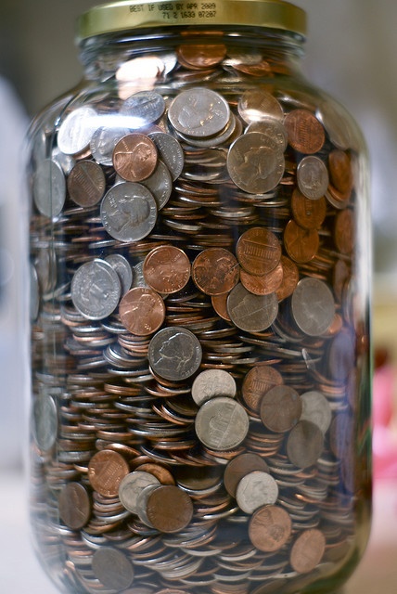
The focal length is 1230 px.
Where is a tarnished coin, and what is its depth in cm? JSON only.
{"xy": [96, 290], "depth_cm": 49.9}
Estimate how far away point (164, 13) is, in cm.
49.7
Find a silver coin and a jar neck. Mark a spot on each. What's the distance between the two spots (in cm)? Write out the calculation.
Silver coin: at (198, 112), depth ≈ 49.0 cm
Jar neck: at (202, 37), depth ≈ 50.7 cm
Offset across the image ≈ 3.4 cm
Depth offset = 50.7 - 49.0 = 1.7 cm
Total distance = √(offset across the image² + depth offset²) = √(3.4² + 1.7²) = 3.8 cm
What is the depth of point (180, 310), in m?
0.48
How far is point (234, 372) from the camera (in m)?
0.49
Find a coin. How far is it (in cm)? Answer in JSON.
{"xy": [174, 354], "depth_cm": 48.6}
